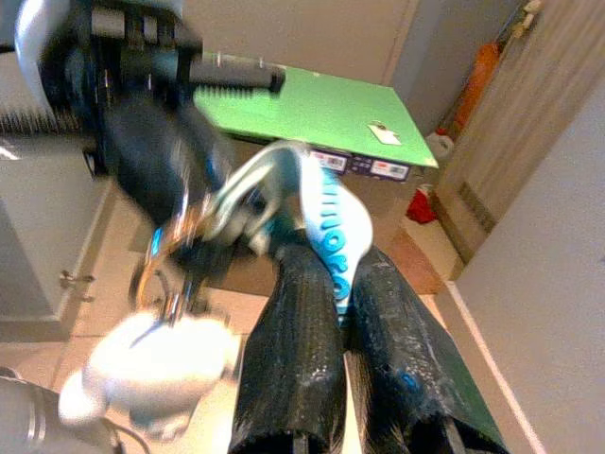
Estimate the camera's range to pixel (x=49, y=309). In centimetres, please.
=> The depth is 87.6 cm.
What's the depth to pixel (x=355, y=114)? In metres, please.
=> Roughly 0.913 m.
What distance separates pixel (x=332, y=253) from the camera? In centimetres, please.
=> I'd estimate 7.7 cm.
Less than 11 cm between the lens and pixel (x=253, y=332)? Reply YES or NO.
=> YES
